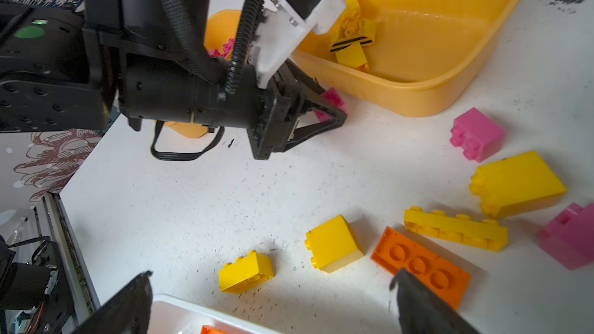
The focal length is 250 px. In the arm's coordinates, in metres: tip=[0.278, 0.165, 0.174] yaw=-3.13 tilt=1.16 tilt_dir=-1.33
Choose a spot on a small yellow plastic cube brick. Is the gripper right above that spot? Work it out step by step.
Small yellow plastic cube brick: pixel (332, 244)
Where the gripper would land: (361, 313)
Gap right in the picture ~ -0.007 m
Gap up in the picture ~ 0.047 m
Picture right, in the arm's axes = (cos(yaw), sin(yaw)) = (cos(-3.13), sin(-3.13)) = (-1.000, -0.012)
Picture up, in the arm's axes = (-sin(yaw), cos(yaw)) = (0.012, -1.000)
Move = gap right * picture right + gap up * picture up = -0.007 * (-1.000, -0.012) + 0.047 * (0.012, -1.000) = (0.008, -0.047) m
Goal = tip + move = (0.278, 0.165) + (0.008, -0.047) = (0.286, 0.118) m
Length of the move = sqrt(0.008**2 + (-0.047)**2) = 0.048 m
Lined up (within 0.02 m)? 0.048 >= 0.02, so no
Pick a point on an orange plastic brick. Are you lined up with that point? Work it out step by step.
Orange plastic brick: pixel (398, 253)
Where the gripper would land: (361, 313)
Gap right in the picture ~ 0.042 m
Gap up in the picture ~ 0.039 m
Picture right, in the arm's axes = (cos(yaw), sin(yaw)) = (cos(-3.13), sin(-3.13)) = (-1.000, -0.012)
Picture up, in the arm's axes = (-sin(yaw), cos(yaw)) = (0.012, -1.000)
Move = gap right * picture right + gap up * picture up = 0.042 * (-1.000, -0.012) + 0.039 * (0.012, -1.000) = (-0.042, -0.040) m
Goal = tip + move = (0.278, 0.165) + (-0.042, -0.040) = (0.236, 0.125) m
Length of the move = sqrt((-0.042)**2 + (-0.040)**2) = 0.058 m
Lined up (within 0.02 m)? 0.058 >= 0.02, so no
